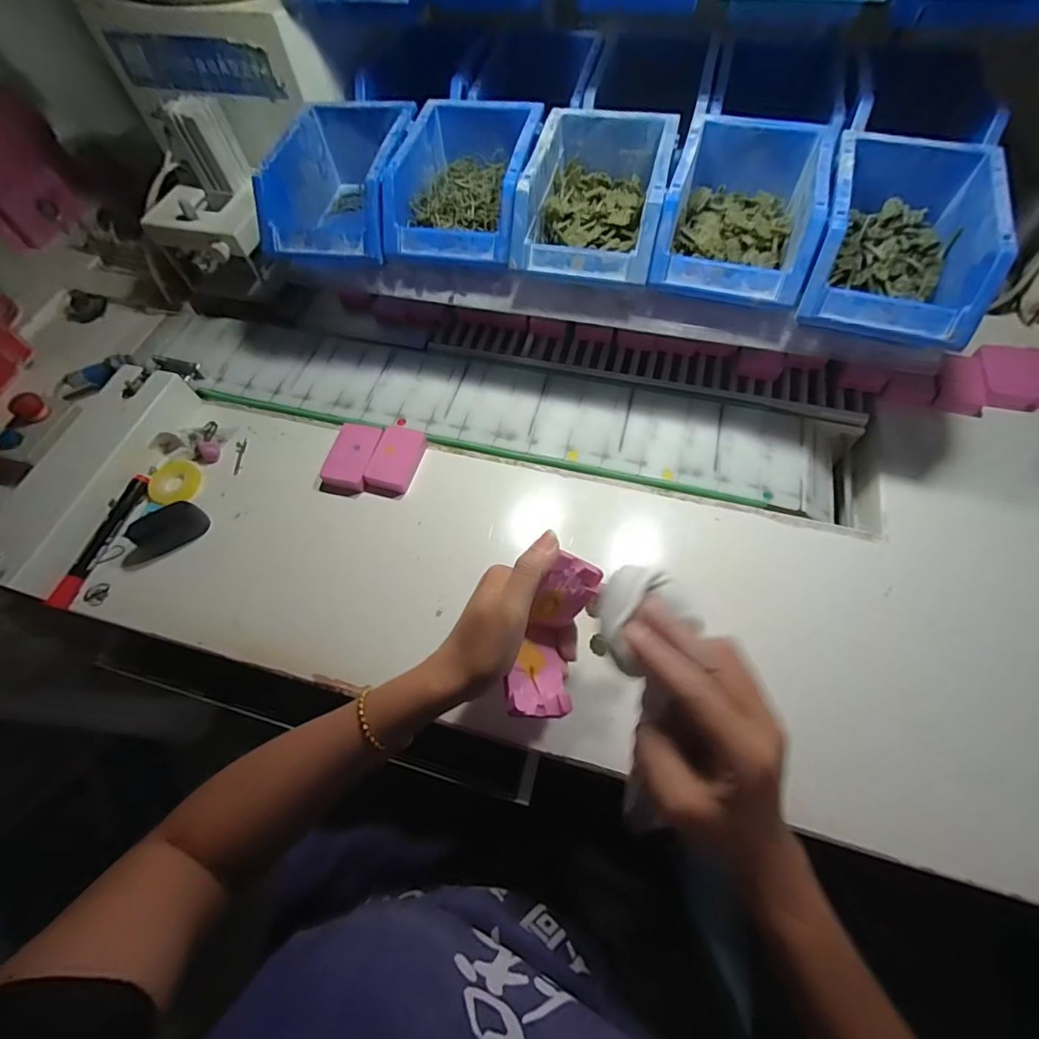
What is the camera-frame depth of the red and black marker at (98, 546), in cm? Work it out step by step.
Edge pixels: (146, 476), (53, 608)
Actual size across the view ≈ 15.9 cm
Size in the image = √((146 − 53)² + (608 − 476)²) = 161 px
Focal length ≈ 480 px
Distance from the camera = focal length × actual size ÷ size in the image = 480 × 15.9 ÷ 161 = 47.4 cm
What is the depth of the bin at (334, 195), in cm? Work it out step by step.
Edge pixels: (334, 103), (334, 267)
Actual size across the view ≈ 16.8 cm
Size in the image = 267 − 103 = 164 px
Distance from the camera = focal length × actual size ÷ size in the image = 480 × 16.8 ÷ 164 = 49.2 cm
